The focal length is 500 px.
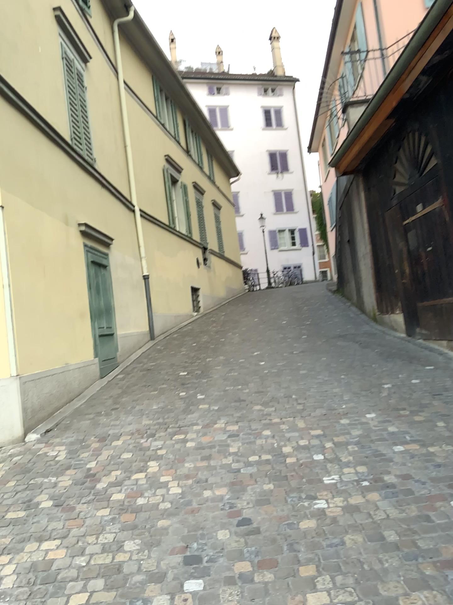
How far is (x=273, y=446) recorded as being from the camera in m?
3.97

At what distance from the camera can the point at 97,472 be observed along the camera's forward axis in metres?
3.74

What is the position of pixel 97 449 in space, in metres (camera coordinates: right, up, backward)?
(-1.10, -1.24, -4.23)

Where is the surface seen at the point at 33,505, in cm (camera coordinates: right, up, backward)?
(-127, -134, -331)

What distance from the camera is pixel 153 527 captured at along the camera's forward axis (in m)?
2.90

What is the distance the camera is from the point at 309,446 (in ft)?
12.8

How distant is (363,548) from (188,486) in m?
1.28

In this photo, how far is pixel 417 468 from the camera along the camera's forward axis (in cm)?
332

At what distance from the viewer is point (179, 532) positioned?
9.28 ft

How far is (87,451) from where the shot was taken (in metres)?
4.20

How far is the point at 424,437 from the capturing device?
150 inches

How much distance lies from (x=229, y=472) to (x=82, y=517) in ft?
3.34

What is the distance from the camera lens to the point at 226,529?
9.20 feet

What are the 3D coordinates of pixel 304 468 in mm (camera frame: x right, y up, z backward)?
(536, -1163, -3512)
